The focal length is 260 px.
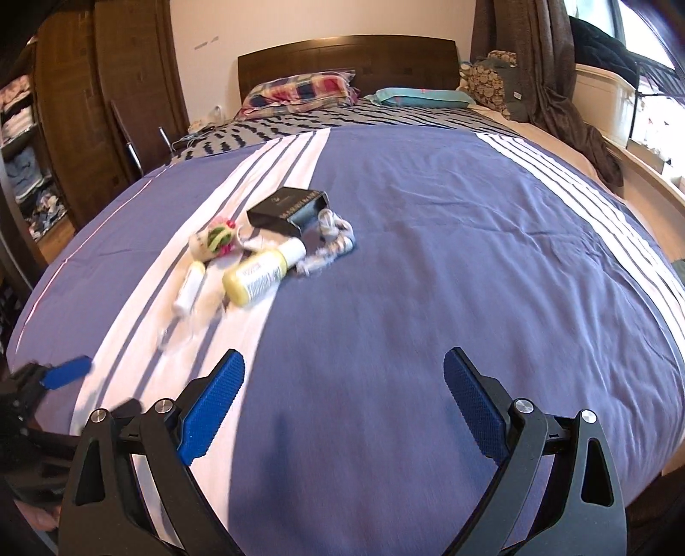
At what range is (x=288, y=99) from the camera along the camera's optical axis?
116.7 cm

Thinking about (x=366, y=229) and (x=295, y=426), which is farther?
(x=366, y=229)

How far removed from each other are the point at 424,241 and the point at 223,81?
6.741 feet

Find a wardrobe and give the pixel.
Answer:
(86, 107)

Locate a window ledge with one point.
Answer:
(651,171)

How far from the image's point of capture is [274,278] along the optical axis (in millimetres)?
225

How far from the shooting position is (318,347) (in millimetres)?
176

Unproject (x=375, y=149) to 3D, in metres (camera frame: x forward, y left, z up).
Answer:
(0.499, -0.069, 0.276)

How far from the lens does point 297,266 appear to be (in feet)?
0.792

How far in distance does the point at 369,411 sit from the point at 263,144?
0.778m

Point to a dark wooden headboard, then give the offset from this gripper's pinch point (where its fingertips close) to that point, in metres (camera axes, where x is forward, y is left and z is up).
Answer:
(347, 56), offset (1.090, -0.031, 1.473)

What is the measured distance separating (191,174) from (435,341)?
711 millimetres

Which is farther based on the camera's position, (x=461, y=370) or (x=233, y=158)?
(x=233, y=158)

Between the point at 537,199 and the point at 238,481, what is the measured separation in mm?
505

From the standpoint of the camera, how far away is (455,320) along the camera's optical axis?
0.583 feet

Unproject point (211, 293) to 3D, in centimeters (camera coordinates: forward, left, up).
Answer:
(23.4, 12.6, -1.0)

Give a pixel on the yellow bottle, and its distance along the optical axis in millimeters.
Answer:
[257, 276], 211 millimeters

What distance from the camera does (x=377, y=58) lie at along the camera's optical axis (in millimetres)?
1218

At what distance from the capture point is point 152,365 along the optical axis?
174 mm

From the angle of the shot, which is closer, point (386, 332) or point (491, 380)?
point (491, 380)

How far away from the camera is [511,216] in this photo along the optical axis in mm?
294
